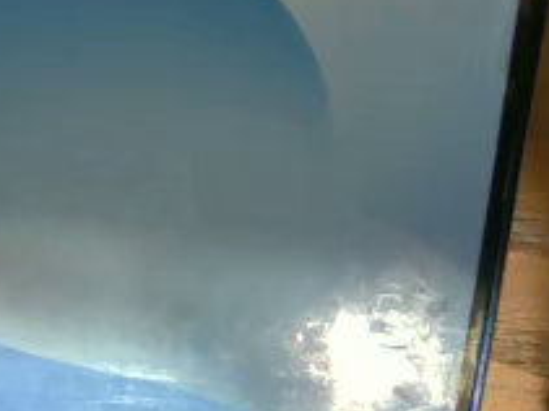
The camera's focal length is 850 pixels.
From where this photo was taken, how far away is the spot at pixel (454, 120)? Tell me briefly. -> About 7.1 centimetres from the camera.
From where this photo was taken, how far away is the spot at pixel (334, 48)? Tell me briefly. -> About 6.7 centimetres from the camera.
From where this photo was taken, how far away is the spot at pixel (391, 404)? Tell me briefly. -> About 8.8 centimetres from the camera.
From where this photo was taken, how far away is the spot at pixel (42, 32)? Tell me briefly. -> About 6.4 centimetres from the camera.
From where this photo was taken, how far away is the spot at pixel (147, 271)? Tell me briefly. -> About 7.7 centimetres from the camera.
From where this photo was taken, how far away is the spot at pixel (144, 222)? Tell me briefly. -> About 7.4 centimetres from the camera.
